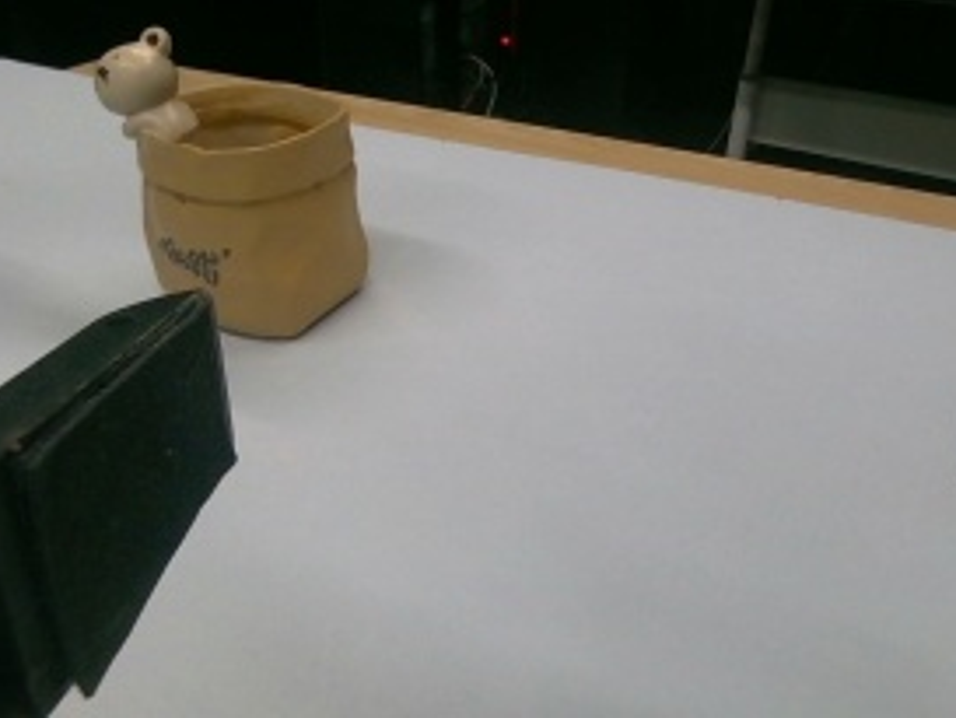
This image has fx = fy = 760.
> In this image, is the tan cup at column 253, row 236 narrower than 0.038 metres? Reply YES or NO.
NO
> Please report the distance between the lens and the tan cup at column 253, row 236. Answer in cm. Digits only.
26.2
